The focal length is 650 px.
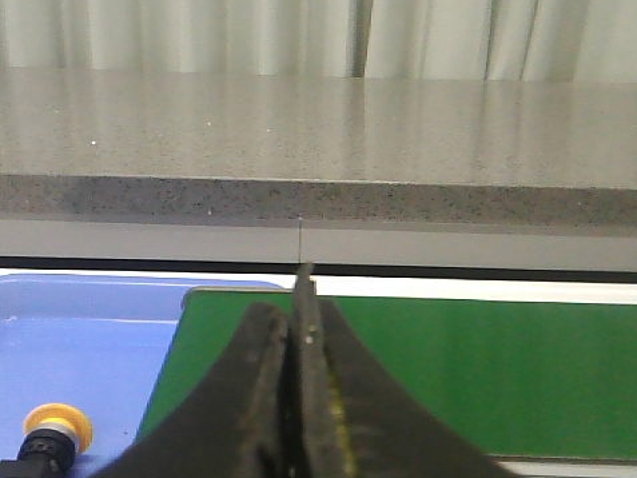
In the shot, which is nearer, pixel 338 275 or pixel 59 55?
pixel 338 275

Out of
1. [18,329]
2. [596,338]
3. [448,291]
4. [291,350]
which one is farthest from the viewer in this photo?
[448,291]

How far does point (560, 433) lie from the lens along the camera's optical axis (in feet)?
1.069

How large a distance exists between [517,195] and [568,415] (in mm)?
304

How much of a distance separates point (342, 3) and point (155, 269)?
0.644 metres

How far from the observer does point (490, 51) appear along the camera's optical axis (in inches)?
43.73

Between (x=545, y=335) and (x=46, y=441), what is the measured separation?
0.968ft

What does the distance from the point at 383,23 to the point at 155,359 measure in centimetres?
78.7

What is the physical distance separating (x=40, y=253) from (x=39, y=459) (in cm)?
31.5

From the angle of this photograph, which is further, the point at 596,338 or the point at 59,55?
the point at 59,55

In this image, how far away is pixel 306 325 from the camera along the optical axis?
0.105 metres

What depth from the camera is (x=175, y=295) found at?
53.3 cm

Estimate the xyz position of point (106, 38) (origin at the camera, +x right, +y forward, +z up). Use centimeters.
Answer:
(-36.7, 110.1, 34.7)

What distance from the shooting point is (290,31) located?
3.616ft

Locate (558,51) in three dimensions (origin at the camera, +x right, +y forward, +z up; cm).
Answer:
(40.7, 111.7, 31.9)

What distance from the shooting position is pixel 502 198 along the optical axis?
60.9 cm

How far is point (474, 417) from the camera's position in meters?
0.335

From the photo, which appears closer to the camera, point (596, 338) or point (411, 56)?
point (596, 338)

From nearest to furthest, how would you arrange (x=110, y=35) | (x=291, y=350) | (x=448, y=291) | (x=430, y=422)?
1. (x=430, y=422)
2. (x=291, y=350)
3. (x=448, y=291)
4. (x=110, y=35)

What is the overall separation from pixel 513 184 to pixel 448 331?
246mm

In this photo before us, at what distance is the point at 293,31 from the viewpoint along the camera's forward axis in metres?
1.103

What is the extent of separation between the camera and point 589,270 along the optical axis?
64.4 cm

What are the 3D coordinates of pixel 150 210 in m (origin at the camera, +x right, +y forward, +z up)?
(-0.158, 0.608, 0.027)
